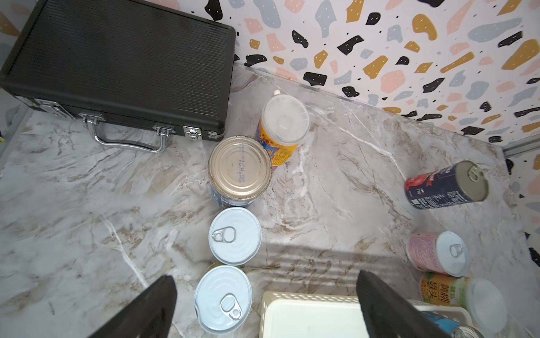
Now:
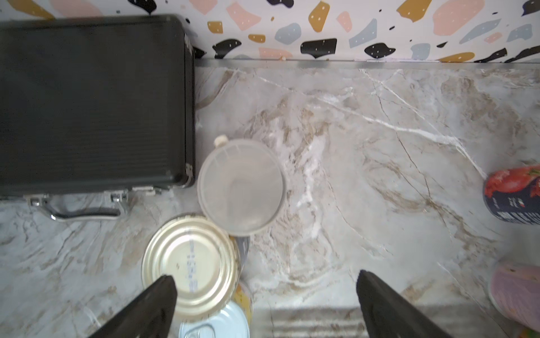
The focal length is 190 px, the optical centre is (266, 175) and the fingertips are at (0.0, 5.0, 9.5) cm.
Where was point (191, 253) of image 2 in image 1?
[242, 159]
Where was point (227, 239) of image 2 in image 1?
[266, 155]
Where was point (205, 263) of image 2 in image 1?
[251, 166]
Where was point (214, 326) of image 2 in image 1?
[235, 228]
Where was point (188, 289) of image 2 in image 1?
[237, 179]
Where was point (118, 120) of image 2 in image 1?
[183, 77]
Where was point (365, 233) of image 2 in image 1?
[335, 199]
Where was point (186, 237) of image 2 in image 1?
[240, 148]
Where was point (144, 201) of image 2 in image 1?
[178, 145]
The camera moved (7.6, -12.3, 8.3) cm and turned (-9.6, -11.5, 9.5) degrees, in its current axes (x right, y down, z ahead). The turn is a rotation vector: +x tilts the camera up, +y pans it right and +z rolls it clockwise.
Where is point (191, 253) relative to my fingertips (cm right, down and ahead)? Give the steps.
Same point in image 1: (242, 159)
Lens distortion: small
Without the rotation = (242, 159) rotated by (9.6, 11.5, -9.5) degrees = (275, 128)
Shift in y = 128 - 253 = -125 px
Pixels from centre = 128 - 175 = -47 px
Depth = (focal length * move down - pixels from centre * move ahead) / shift = (190 * (-12.3) - (-47) * 8.3) / (-125) = (-2337 - (-390.1)) / (-125) = -1946.9 / (-125) = 15.6 cm
Right of the camera: about -6.2 cm
Down from the camera: about 6.0 cm
From the fingertips = (right, down, depth) - fingertips = (-6.2, 6.0, 15.6) - (0.0, 5.0, 9.5) = (-6.2, 1.0, 6.1) cm
Between the fingers? no
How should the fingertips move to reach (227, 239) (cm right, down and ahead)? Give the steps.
Same point in image 1: (266, 155)
Lens distortion: small
Without the rotation = (266, 155) rotated by (9.6, 11.5, -9.5) degrees = (299, 118)
Shift in y = 118 - 239 = -121 px
Pixels from centre = 118 - 175 = -57 px
Depth = (focal length * move down - pixels from centre * move ahead) / shift = (190 * (-12.3) - (-57) * 8.3) / (-121) = (-2337 - (-473.1)) / (-121) = -1863.9 / (-121) = 15.4 cm
Right of the camera: about -3.2 cm
Down from the camera: about 4.8 cm
From the fingertips = (right, down, depth) - fingertips = (-3.2, 4.8, 15.4) - (0.0, 5.0, 9.5) = (-3.2, -0.2, 5.9) cm
Between the fingers? no
